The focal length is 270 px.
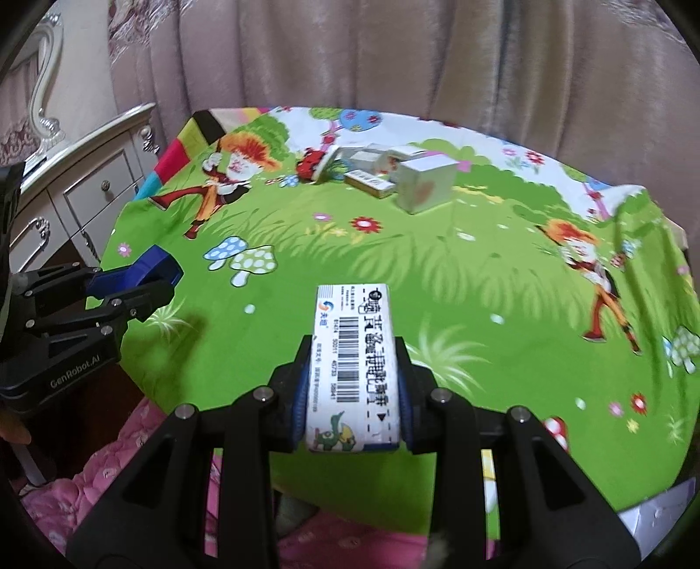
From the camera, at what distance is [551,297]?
0.239 meters

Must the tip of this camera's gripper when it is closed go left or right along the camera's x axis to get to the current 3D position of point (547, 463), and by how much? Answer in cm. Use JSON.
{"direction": "right", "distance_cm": 5.3}

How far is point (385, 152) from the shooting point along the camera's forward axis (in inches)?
16.69

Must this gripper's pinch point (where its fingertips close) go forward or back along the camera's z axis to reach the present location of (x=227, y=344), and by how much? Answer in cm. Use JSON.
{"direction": "forward", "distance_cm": 7.8}

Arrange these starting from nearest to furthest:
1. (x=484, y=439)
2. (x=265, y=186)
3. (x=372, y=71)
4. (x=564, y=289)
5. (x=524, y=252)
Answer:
(x=484, y=439), (x=564, y=289), (x=524, y=252), (x=265, y=186), (x=372, y=71)

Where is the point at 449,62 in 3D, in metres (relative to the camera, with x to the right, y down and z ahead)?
(0.185, -0.409, 0.379)

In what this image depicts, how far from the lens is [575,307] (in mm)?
228

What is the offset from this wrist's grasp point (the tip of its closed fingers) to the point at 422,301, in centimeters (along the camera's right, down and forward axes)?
(6.2, -1.1, 11.1)

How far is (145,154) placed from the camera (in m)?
0.528

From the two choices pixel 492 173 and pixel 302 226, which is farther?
pixel 492 173

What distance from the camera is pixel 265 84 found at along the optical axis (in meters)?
0.502

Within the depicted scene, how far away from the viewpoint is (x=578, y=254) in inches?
11.62

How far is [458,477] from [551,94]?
2.025 feet

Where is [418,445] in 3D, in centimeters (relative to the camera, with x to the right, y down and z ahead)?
(1.9, 5.0, 6.6)

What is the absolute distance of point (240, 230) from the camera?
324 mm

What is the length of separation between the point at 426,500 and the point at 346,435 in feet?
0.374

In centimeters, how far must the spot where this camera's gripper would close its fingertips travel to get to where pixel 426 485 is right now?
11.2

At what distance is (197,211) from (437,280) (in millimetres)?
346

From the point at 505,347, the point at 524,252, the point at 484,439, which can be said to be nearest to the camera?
the point at 484,439

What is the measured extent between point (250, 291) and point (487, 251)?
268 millimetres

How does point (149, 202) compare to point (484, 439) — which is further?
point (149, 202)

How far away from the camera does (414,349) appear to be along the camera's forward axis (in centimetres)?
20.6

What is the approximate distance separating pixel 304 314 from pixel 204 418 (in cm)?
16.4

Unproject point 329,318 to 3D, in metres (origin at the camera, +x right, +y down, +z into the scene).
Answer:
(-0.010, 0.019, 0.111)

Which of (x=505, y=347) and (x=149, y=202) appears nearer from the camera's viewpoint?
(x=505, y=347)

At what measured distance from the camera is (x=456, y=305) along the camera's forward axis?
0.777 feet

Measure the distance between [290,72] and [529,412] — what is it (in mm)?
707
